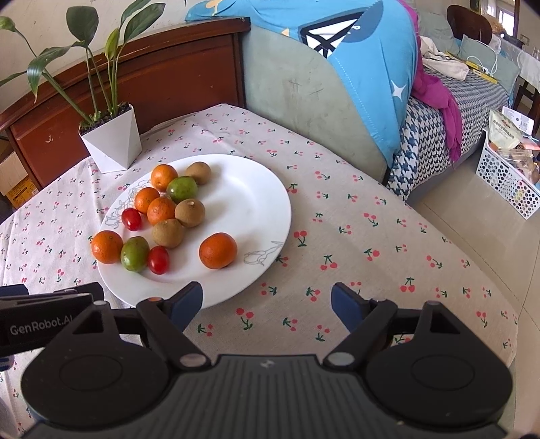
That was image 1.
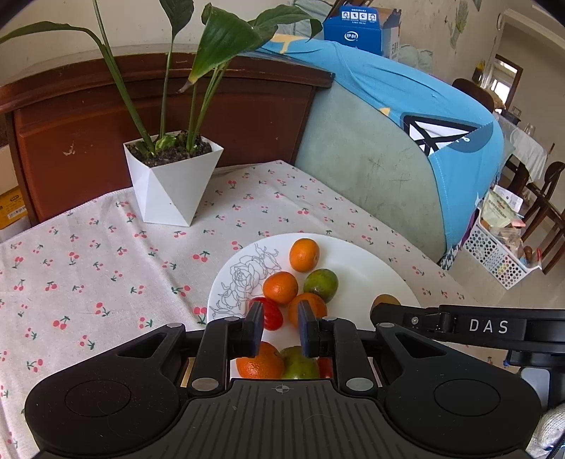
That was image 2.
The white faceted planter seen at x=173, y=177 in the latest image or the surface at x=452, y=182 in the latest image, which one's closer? the white faceted planter seen at x=173, y=177 in the latest image
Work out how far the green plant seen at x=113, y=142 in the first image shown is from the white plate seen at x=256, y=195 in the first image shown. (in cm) 22.7 centimetres
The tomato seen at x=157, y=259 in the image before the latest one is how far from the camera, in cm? 19.8 centimetres
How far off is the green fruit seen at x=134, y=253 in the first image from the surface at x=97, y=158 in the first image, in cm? 21.4 centimetres
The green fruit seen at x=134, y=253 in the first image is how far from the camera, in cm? 19.5 centimetres
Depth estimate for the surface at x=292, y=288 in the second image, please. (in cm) 21.2 centimetres
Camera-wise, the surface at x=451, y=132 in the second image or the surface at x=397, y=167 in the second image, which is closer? the surface at x=451, y=132 in the second image
